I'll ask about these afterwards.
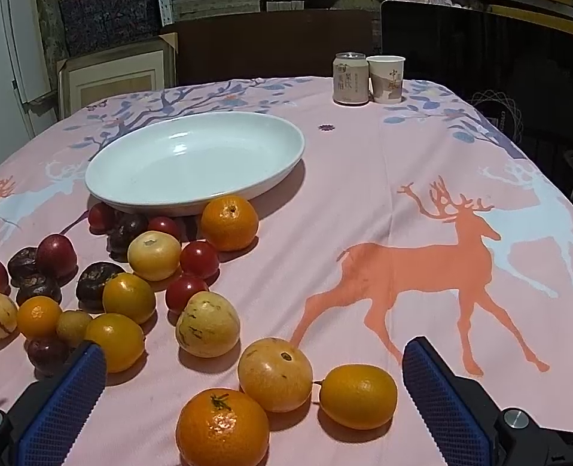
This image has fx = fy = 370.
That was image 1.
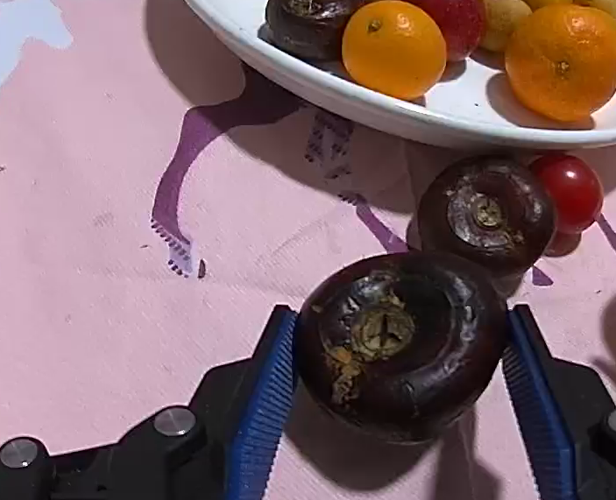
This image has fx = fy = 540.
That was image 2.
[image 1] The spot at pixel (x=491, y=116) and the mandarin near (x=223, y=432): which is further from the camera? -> The spot at pixel (x=491, y=116)
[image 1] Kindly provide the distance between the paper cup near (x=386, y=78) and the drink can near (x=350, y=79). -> Around 67 millimetres
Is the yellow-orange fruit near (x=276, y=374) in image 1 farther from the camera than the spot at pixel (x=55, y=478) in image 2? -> Yes
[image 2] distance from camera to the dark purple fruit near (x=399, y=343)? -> Around 107 millimetres
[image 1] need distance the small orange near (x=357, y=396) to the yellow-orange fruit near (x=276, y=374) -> Around 43 millimetres
